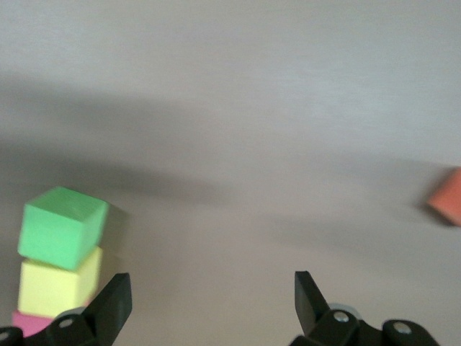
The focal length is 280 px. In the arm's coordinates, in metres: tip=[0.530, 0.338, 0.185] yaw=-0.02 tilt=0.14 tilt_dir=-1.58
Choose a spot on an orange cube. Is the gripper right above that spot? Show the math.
Orange cube: at (448, 196)
Where the gripper would land: (221, 184)
Offset right in the picture ≈ 0.271 m
Offset up in the picture ≈ -0.012 m
Picture right, in the arm's axes = (cos(yaw), sin(yaw)) = (cos(-0.02), sin(-0.02)) = (1.000, -0.020)
Picture up, in the arm's axes = (-sin(yaw), cos(yaw)) = (0.020, 1.000)
Move = offset right × picture right + offset up × picture up = 0.271 × (1.000, -0.020) + (-0.012) × (0.020, 1.000) = (0.271, -0.017) m
Goal = tip + move = (0.530, 0.338) + (0.271, -0.017) = (0.801, 0.321) m
Distance to move = √(0.271² + (-0.017)²) = 0.272 m
Lined up (within 0.02 m)? 0.272 ≥ 0.02, so no
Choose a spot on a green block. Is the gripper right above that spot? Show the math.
Green block: at (62, 227)
Where the gripper would land: (221, 184)
Offset right in the picture ≈ -0.160 m
Offset up in the picture ≈ -0.022 m
Picture right, in the arm's axes = (cos(yaw), sin(yaw)) = (cos(-0.02), sin(-0.02)) = (1.000, -0.020)
Picture up, in the arm's axes = (-sin(yaw), cos(yaw)) = (0.020, 1.000)
Move = offset right × picture right + offset up × picture up = -0.160 × (1.000, -0.020) + (-0.022) × (0.020, 1.000) = (-0.160, -0.019) m
Goal = tip + move = (0.530, 0.338) + (-0.160, -0.019) = (0.370, 0.319) m
Distance to move = √((-0.160)² + (-0.019)²) = 0.161 m
Lined up (within 0.02 m)? 0.161 ≥ 0.02, so no
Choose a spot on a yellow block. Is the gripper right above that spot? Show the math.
Yellow block: at (57, 287)
Where the gripper would land: (221, 184)
Offset right in the picture ≈ -0.172 m
Offset up in the picture ≈ -0.088 m
Picture right, in the arm's axes = (cos(yaw), sin(yaw)) = (cos(-0.02), sin(-0.02)) = (1.000, -0.020)
Picture up, in the arm's axes = (-sin(yaw), cos(yaw)) = (0.020, 1.000)
Move = offset right × picture right + offset up × picture up = -0.172 × (1.000, -0.020) + (-0.088) × (0.020, 1.000) = (-0.174, -0.085) m
Goal = tip + move = (0.530, 0.338) + (-0.174, -0.085) = (0.356, 0.253) m
Distance to move = √((-0.174)² + (-0.085)²) = 0.194 m
Lined up (within 0.02 m)? 0.194 ≥ 0.02, so no
